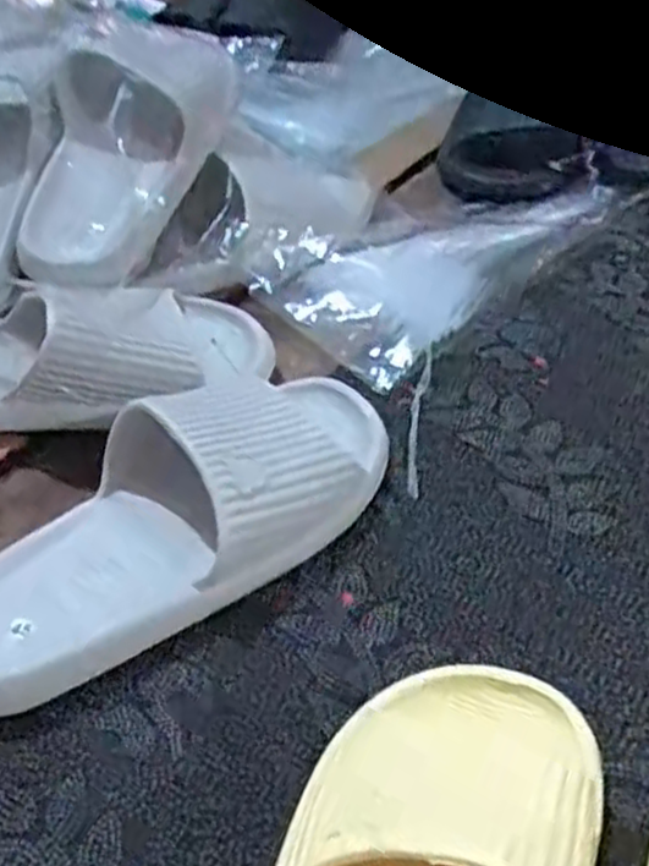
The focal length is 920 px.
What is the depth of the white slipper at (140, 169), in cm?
63.7
